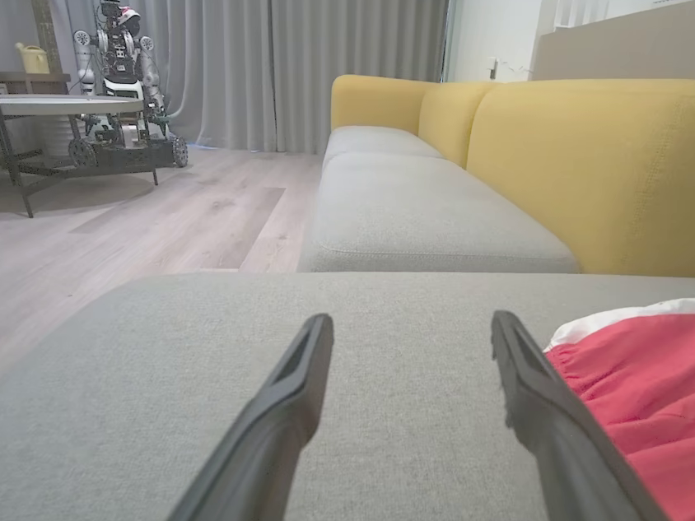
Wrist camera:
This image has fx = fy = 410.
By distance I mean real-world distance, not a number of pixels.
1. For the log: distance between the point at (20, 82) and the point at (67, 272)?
Roughly 182.2 centimeters in a straight line.
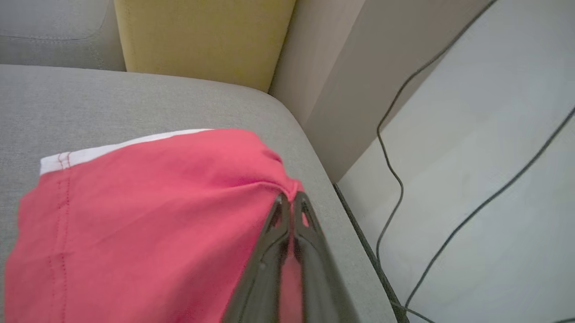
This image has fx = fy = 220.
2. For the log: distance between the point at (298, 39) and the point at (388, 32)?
Roughly 17.3 centimeters in a straight line.
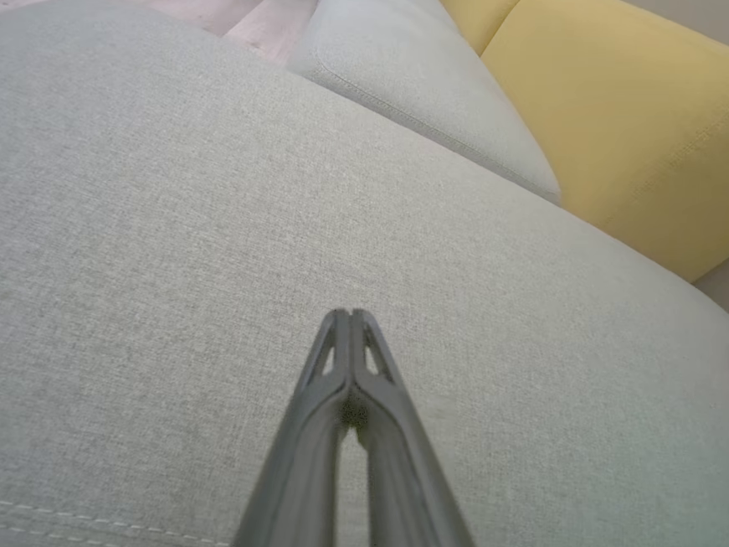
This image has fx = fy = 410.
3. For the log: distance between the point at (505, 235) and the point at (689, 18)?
Roughly 134.3 centimeters in a straight line.
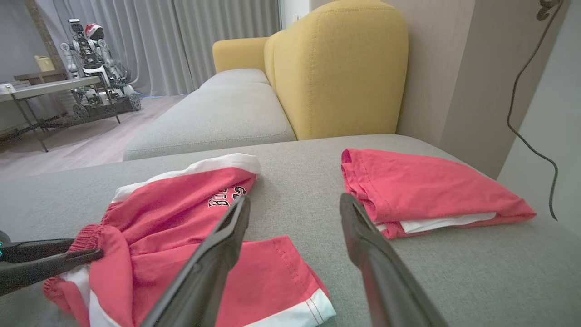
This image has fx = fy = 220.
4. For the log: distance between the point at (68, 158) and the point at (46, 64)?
Roughly 175.8 centimeters in a straight line.
